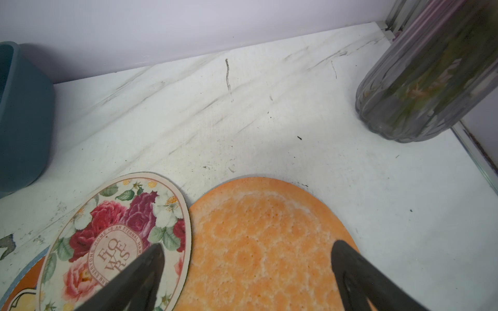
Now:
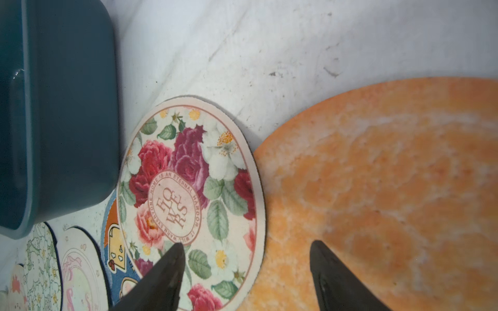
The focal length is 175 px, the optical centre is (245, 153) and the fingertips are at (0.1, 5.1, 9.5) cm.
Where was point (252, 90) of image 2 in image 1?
[192, 174]
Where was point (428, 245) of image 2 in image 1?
[266, 250]
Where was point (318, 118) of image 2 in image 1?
[224, 190]
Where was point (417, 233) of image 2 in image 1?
[262, 245]
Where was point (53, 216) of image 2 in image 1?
out of view
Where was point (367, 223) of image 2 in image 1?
[243, 244]
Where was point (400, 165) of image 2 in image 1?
[255, 213]
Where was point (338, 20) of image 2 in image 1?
[235, 149]
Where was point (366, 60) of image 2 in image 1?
[244, 167]
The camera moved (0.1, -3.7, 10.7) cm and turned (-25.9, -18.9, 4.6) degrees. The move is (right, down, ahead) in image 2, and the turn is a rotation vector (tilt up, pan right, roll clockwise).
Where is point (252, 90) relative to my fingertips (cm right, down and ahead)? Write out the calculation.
Same point in image 1: (192, 174)
Lens distortion: small
Corrected for the turn = (192, 174) rotated by (25.9, 18.9, -4.6) degrees = (250, 95)
Disparity in y = 95 - 90 = 5 px, too small to triangulate
Depth by eye ≈ 13.4 cm
Right of the camera ≈ 0.5 cm
Down from the camera ≈ -4.5 cm
From the fingertips = (right, down, depth) - fingertips = (0.5, -4.5, 13.4) - (0.1, 5.1, 9.5) = (0.4, -9.6, 3.9) cm
Between the fingers? no
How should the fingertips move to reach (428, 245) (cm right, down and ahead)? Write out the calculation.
Same point in image 1: (266, 250)
Lens distortion: small
Corrected for the turn = (266, 250) rotated by (25.9, 18.9, -4.6) degrees = (328, 162)
Disparity in x = 328 - 428 = -100 px
Pixels from centre = 328 - 245 = 83 px
Depth = (focal length × move right - pixels from centre × move ahead) / disparity = (175 × 0.1 - 83 × 10.7) / (-100) = (17.5 - 888.1) / (-100) = -870.6 / (-100) = 8.7 cm
Right of the camera ≈ 9.2 cm
Down from the camera ≈ 4.3 cm
From the fingertips = (right, down, depth) - fingertips = (9.2, 4.3, 8.7) - (0.1, 5.1, 9.5) = (9.1, -0.8, -0.8) cm
Between the fingers? no
